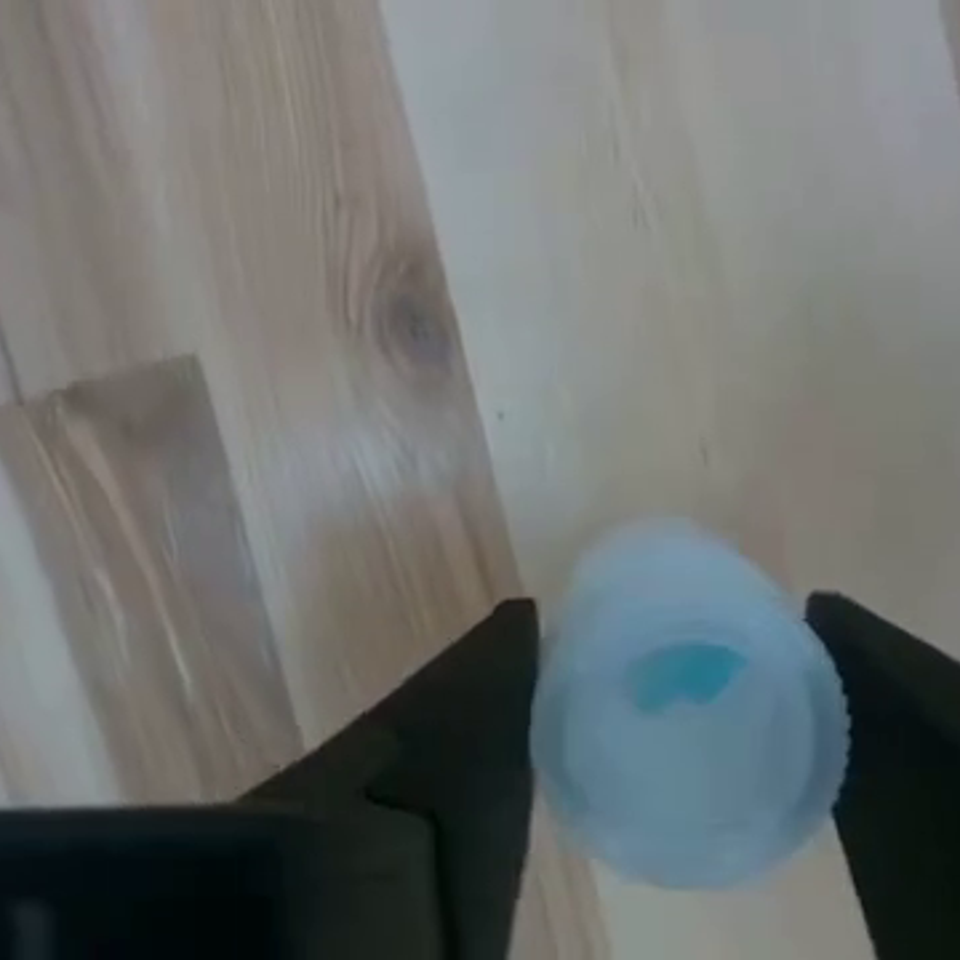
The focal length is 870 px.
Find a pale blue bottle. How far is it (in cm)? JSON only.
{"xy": [689, 700], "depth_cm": 8.5}
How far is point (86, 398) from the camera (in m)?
0.15
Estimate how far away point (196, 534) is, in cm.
14.7
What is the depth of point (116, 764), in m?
0.15
